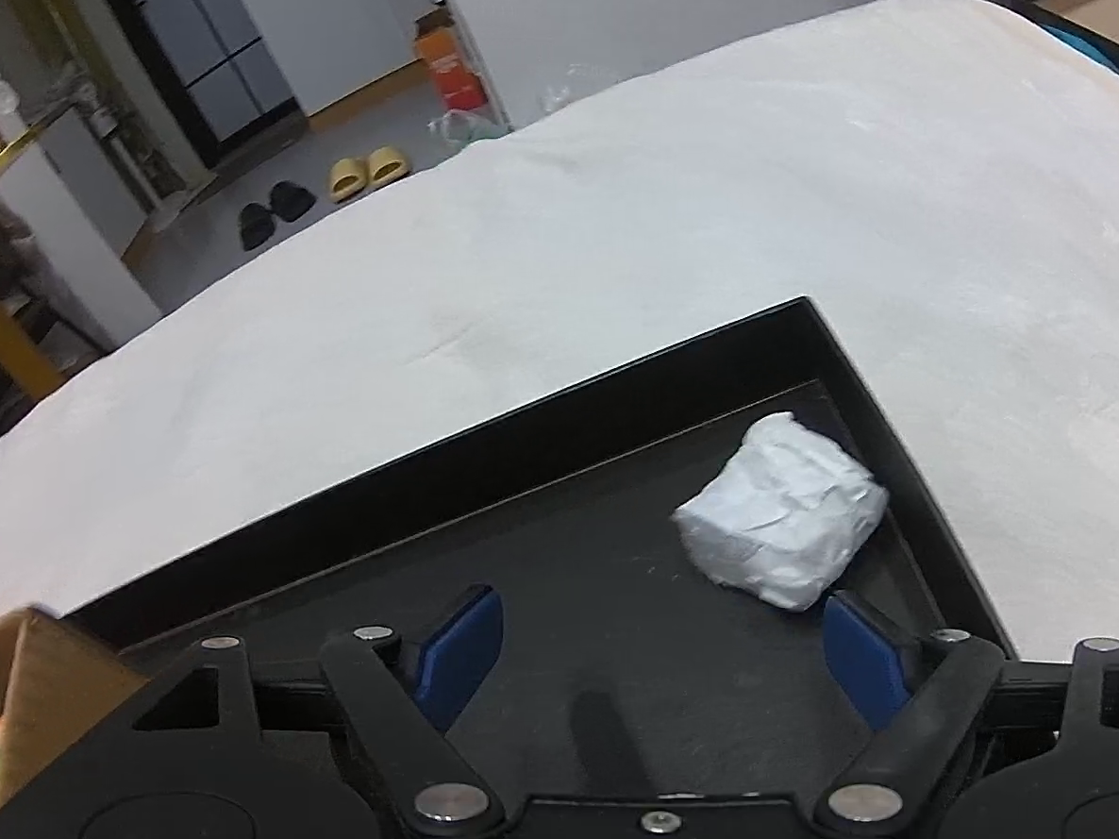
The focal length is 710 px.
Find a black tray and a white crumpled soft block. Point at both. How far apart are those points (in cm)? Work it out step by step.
Black tray: at (604, 562), depth: about 20.4 cm
White crumpled soft block: at (783, 515), depth: about 16.5 cm
Offset in the image plane: about 4.9 cm
Depth offset = 20.4 - 16.5 = 3.9 cm
Straight-line distance = sqrt(offset in the image plane^2 + depth offset^2) = sqrt(4.9^2 + 3.9^2) = 6.3 cm
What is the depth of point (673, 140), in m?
0.38
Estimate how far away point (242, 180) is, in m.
2.23
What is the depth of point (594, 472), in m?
0.23
